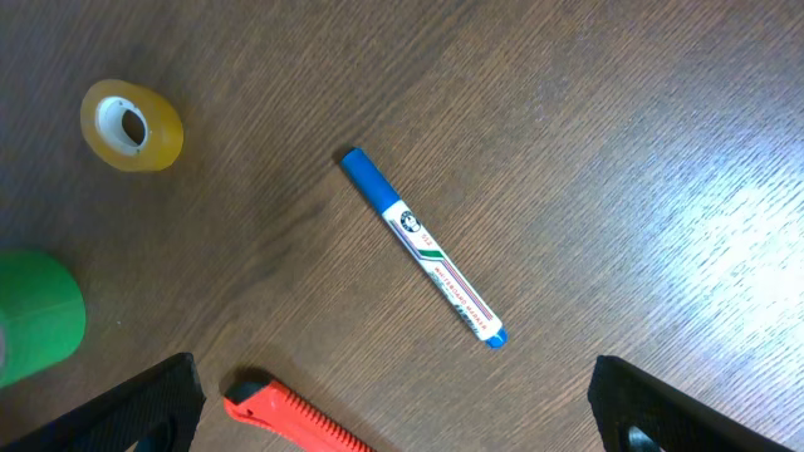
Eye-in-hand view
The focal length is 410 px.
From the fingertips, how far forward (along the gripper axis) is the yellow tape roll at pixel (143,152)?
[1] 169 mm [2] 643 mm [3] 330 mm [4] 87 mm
1
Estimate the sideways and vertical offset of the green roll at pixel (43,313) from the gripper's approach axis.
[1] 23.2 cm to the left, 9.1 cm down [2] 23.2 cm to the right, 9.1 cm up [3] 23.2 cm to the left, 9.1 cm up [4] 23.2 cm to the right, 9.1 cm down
1
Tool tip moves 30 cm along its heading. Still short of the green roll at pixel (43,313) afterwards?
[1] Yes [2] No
2
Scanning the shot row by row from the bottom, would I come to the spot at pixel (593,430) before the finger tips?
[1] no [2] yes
2
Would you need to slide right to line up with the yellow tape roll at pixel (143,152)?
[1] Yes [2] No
2
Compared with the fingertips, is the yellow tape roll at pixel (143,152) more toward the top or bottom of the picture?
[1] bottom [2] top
2
